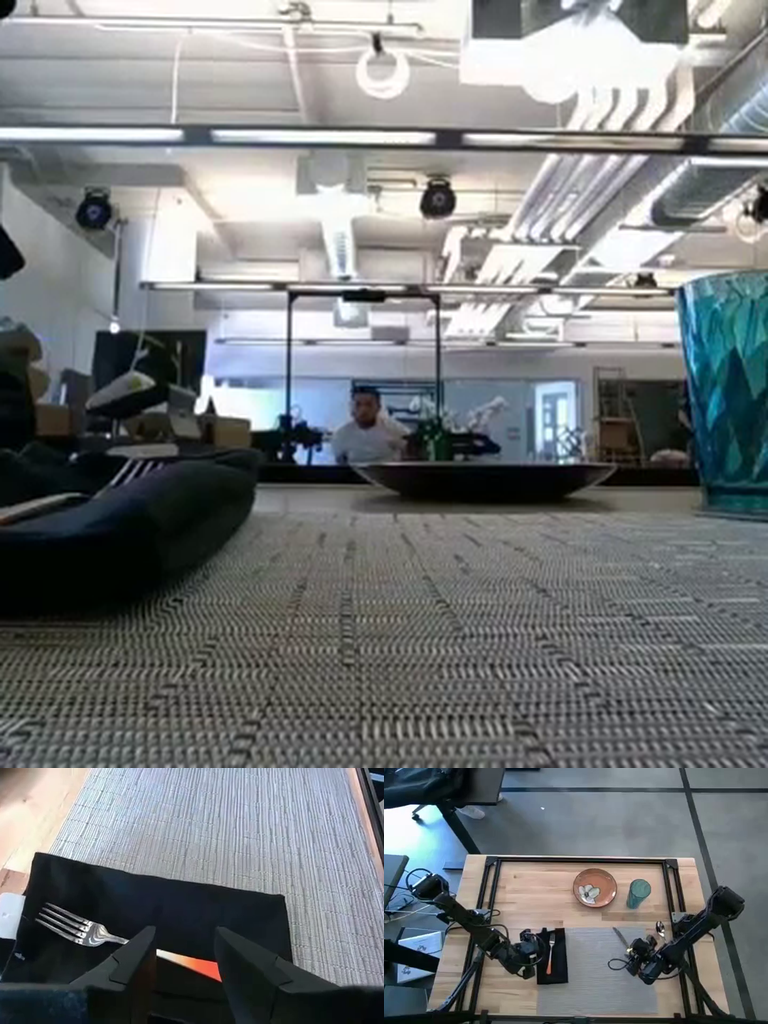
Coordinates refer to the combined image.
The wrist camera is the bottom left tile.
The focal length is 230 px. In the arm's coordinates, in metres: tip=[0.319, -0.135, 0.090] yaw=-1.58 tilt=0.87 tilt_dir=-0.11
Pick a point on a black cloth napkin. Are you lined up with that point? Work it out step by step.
Black cloth napkin: at (146, 910)
Going straight down, the gripper lands at: (164, 974)
Gap right in the picture ≈ -0.016 m
Gap up in the picture ≈ 0.056 m
Picture right, in the arm's axes = (cos(yaw), sin(yaw)) = (cos(-1.58), sin(-1.58)) = (-0.009, -1.000)
Picture up, in the arm's axes = (-sin(yaw), cos(yaw)) = (1.000, -0.009)
Move = gap right × picture right + gap up × picture up = -0.016 × (-0.009, -1.000) + 0.056 × (1.000, -0.009) = (0.056, 0.015) m
New position = tip + move = (0.319, -0.135) + (0.056, 0.015) = (0.375, -0.120) m
Distance to move = √(0.056² + 0.015²) = 0.058 m
Lined up (within 0.02 m)? 0.058 ≥ 0.02, so no
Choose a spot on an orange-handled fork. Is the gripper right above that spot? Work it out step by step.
Orange-handled fork: at (87, 931)
Going straight down, the gripper lands at: (164, 974)
Gap right in the picture ≈ -0.064 m
Gap up in the picture ≈ 0.034 m
Picture right, in the arm's axes = (cos(yaw), sin(yaw)) = (cos(-1.58), sin(-1.58)) = (-0.009, -1.000)
Picture up, in the arm's axes = (-sin(yaw), cos(yaw)) = (1.000, -0.009)
Move = gap right × picture right + gap up × picture up = -0.064 × (-0.009, -1.000) + 0.034 × (1.000, -0.009) = (0.035, 0.064) m
New position = tip + move = (0.319, -0.135) + (0.035, 0.064) = (0.354, -0.071) m
Distance to move = √(0.035² + 0.064²) = 0.073 m
Lined up (within 0.02 m)? 0.073 ≥ 0.02, so no
